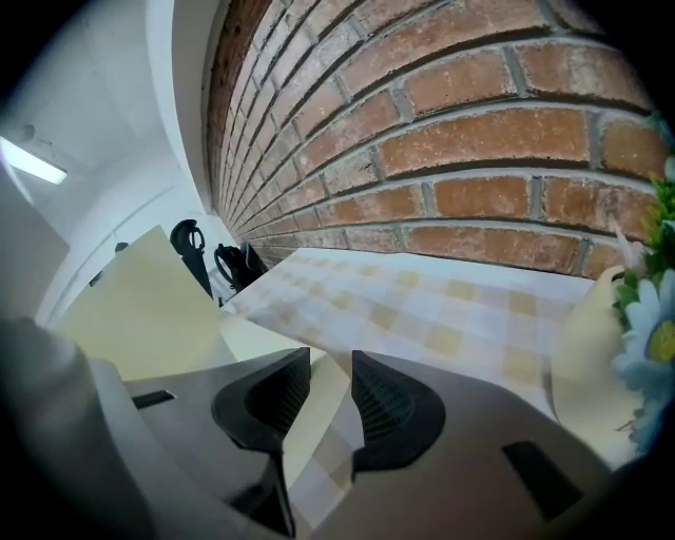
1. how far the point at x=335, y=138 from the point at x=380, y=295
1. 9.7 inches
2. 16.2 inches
1. 9.7 inches
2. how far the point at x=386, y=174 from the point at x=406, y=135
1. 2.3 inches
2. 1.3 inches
1. 2.3 inches
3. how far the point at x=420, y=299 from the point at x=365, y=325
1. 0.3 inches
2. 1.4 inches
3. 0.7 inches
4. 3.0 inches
4. 3.0 inches
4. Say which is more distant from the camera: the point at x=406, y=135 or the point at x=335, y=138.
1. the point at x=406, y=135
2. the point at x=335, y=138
2. the point at x=335, y=138
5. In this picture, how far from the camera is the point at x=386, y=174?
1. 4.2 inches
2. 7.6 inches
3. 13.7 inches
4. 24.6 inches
2. 7.6 inches
